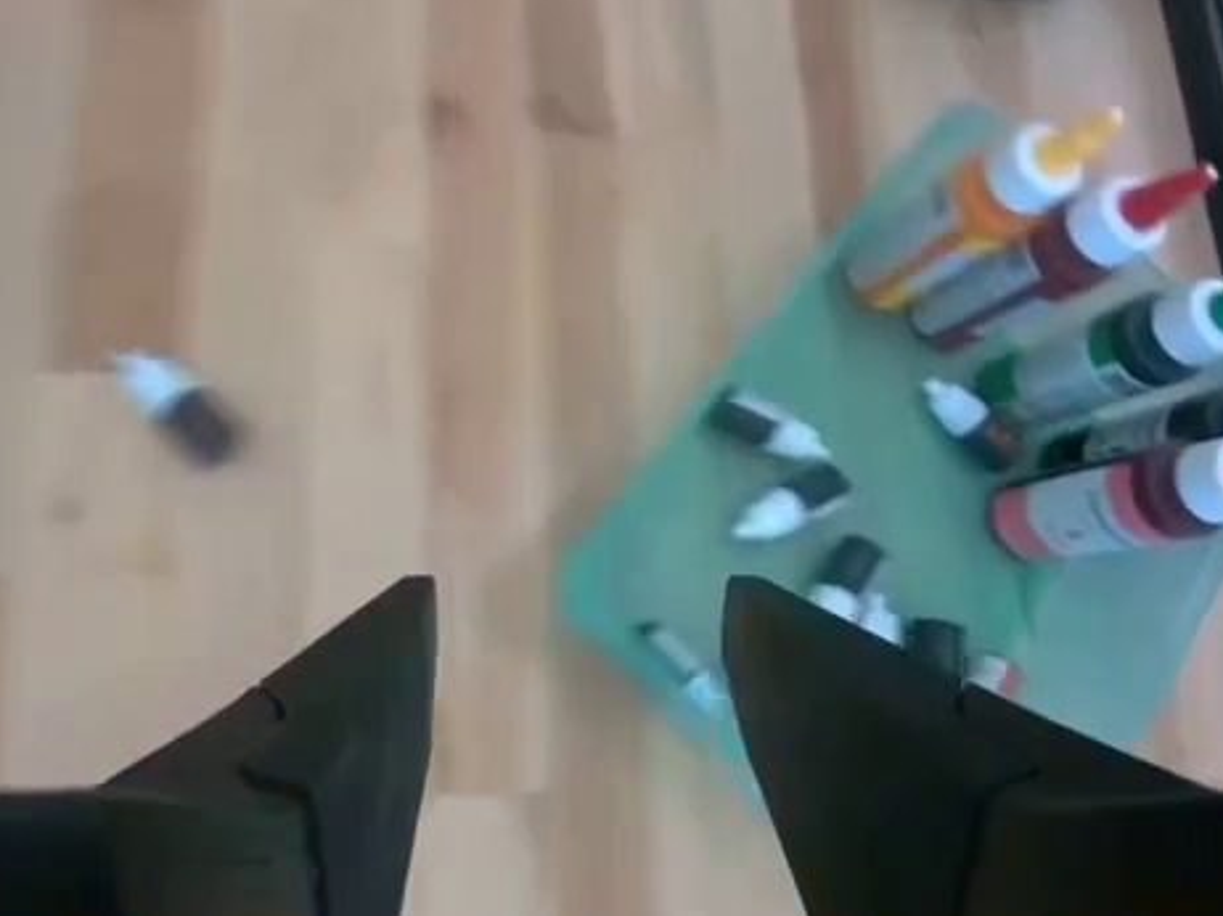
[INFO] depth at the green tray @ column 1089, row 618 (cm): 36.3
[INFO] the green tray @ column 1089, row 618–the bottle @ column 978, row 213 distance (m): 0.184
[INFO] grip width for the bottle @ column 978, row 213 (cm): 3.1
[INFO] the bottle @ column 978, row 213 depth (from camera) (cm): 30.4
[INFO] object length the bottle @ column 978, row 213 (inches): 4.4
